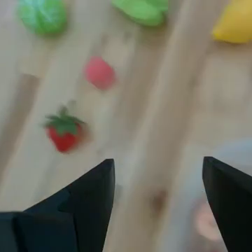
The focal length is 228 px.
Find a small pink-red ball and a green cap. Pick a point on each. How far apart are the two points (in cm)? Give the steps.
Small pink-red ball: pixel (99, 72), depth ≈ 22.9 cm
Green cap: pixel (63, 131), depth ≈ 21.3 cm
Difference across the image ≈ 6.7 cm
Depth difference = 22.9 − 21.3 = 1.6 cm
Straight-line distance = √(difference across the image² + depth difference²) = √(6.7² + 1.6²) = 6.9 cm
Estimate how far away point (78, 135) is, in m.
0.229
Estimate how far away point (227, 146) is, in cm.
21.1
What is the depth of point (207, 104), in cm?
22.3
